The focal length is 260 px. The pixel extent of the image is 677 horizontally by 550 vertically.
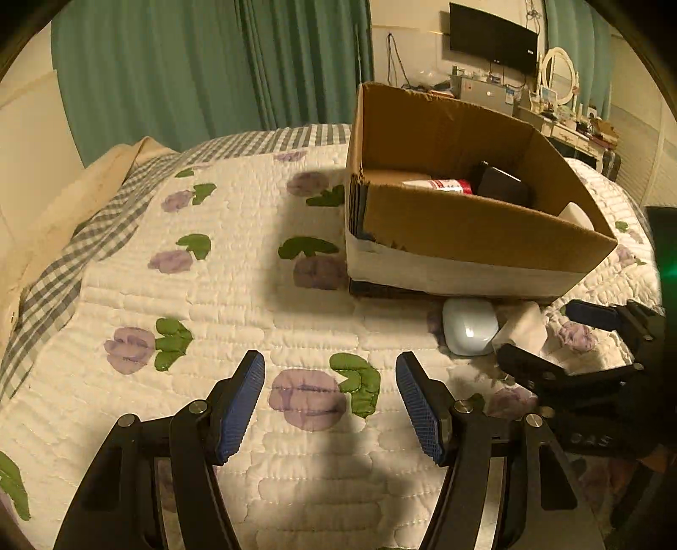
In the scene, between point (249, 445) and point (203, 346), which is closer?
point (249, 445)

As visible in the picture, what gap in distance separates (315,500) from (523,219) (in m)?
0.181

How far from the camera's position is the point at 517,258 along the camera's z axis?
0.131 meters

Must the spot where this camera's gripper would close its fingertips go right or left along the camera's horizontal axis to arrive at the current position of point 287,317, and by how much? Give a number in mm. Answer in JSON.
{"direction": "left", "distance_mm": 29}

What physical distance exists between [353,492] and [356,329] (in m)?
0.109

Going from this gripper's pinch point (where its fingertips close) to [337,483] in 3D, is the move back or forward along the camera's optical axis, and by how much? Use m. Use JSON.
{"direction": "back", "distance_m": 0.022}

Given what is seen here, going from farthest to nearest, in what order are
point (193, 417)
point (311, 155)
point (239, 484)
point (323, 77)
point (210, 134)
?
point (323, 77) > point (210, 134) > point (311, 155) > point (239, 484) > point (193, 417)

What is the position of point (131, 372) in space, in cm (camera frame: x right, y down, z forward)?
(-13.6, 5.7, 13.5)

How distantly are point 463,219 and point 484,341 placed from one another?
0.096 m

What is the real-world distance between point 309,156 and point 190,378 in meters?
0.289

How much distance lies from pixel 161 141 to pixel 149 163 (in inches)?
27.35

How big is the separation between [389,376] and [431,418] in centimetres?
9.0

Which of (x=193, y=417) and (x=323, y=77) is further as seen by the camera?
(x=323, y=77)

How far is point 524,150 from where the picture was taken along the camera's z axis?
0.701 feet

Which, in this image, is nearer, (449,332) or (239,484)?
(239,484)

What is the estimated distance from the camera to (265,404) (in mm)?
142

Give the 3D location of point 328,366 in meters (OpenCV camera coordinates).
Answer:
(0.000, 0.049, 0.164)

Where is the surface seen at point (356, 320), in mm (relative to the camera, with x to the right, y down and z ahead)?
(20, 22, 185)

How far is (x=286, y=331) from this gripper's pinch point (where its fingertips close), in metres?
0.054

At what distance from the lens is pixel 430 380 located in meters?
0.092

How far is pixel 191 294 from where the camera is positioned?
186 mm

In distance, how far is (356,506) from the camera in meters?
0.097

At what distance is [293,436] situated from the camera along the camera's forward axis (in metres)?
0.129

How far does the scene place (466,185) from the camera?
222 mm

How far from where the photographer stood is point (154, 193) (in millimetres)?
289

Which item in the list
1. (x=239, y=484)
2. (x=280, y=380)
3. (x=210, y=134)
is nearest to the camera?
(x=239, y=484)

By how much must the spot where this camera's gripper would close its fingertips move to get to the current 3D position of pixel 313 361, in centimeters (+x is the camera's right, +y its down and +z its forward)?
(-0.9, 1.2, 3.4)
